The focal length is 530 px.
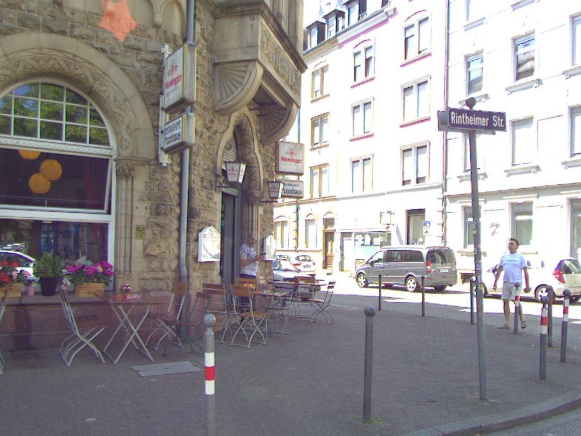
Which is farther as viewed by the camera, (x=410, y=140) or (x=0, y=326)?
(x=410, y=140)

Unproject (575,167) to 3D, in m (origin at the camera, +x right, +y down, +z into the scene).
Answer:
(11.39, -1.92, 22.32)

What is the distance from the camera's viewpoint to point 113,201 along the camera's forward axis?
767cm

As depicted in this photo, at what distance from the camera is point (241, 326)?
30.4ft

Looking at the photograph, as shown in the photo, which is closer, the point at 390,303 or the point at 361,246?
the point at 390,303

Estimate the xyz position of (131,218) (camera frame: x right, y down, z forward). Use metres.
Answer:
(-2.33, 0.00, 7.61)

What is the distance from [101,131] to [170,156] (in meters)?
1.13

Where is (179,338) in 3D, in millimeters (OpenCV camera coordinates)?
(-1671, 1745, 7790)

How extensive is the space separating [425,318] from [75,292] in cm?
765

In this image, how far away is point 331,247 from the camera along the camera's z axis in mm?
35368

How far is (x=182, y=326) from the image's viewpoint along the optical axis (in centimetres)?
795

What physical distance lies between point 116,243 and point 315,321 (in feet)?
15.2

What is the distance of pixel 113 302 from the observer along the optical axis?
20.2 ft

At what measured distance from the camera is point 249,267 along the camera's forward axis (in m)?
9.80

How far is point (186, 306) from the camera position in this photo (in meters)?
8.14

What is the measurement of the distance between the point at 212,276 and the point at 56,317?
3009 millimetres

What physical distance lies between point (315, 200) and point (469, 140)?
3157 centimetres

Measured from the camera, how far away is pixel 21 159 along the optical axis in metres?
11.5

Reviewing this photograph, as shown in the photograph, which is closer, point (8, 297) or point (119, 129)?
point (8, 297)

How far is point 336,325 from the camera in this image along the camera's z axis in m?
10.2

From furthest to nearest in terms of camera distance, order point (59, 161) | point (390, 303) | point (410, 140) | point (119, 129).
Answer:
point (410, 140)
point (390, 303)
point (59, 161)
point (119, 129)

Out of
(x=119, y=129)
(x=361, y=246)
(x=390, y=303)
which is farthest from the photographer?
(x=361, y=246)

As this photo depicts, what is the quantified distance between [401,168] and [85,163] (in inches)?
959
